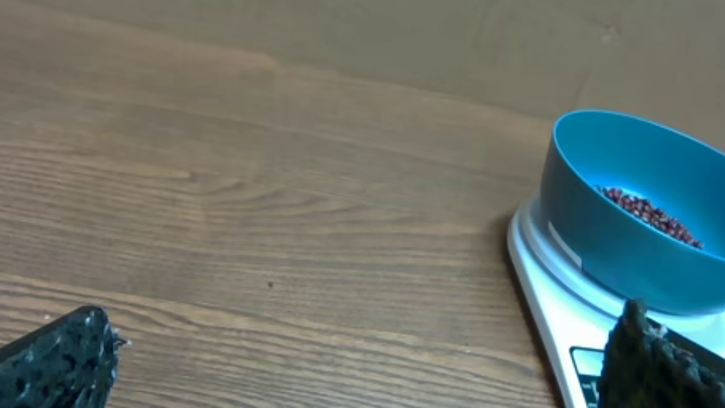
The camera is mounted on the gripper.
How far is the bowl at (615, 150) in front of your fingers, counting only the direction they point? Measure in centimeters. ~30.3 centimeters
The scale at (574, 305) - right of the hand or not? Yep
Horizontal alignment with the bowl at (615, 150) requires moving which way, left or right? Right
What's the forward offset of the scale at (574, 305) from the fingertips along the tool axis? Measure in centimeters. ~18.2 centimeters
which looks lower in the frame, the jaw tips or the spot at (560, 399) The spot at (560, 399)
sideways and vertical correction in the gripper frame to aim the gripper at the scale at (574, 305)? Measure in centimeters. Right 13.2 centimeters, down 15.8 centimeters
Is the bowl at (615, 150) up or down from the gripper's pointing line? Down
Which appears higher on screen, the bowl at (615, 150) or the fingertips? The bowl at (615, 150)
